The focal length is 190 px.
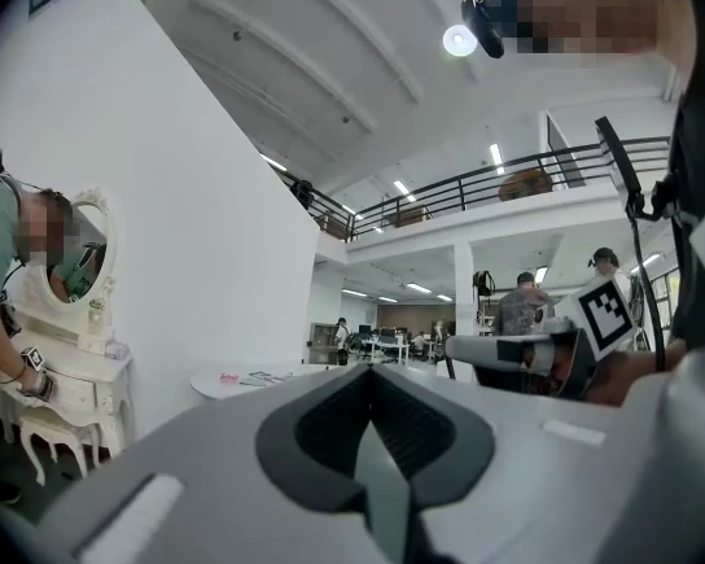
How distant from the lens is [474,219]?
240.5 centimetres

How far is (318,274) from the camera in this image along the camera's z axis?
5.058 metres

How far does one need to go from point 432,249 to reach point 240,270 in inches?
105.16

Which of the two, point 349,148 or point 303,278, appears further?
point 349,148

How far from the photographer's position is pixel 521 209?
1960 mm

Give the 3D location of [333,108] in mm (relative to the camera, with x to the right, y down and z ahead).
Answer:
(-569, -4432, 3995)

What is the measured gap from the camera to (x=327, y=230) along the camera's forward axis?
13.641 ft

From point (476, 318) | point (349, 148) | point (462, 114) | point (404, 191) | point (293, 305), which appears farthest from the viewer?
point (404, 191)

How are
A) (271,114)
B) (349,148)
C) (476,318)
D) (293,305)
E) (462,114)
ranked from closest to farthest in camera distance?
(293,305) < (476,318) < (462,114) < (271,114) < (349,148)

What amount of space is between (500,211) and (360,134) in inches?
175.91

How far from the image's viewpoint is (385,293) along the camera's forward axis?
6.499m

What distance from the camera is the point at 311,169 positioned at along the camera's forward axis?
6.105m

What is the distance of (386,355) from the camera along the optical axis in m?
6.596

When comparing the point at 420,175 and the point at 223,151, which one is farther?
the point at 420,175

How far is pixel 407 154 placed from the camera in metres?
3.928

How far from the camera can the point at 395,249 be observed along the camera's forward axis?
11.036 ft

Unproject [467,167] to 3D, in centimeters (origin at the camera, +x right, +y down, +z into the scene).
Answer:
(366.2, -370.3, 512.9)

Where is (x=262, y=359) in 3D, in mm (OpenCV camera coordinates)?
(-692, 595, 1398)

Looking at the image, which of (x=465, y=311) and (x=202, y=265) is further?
(x=465, y=311)

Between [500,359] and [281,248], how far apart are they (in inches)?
65.56

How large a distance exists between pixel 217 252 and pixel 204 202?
0.365 metres

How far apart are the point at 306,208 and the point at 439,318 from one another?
517.8 centimetres

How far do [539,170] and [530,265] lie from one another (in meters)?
2.019
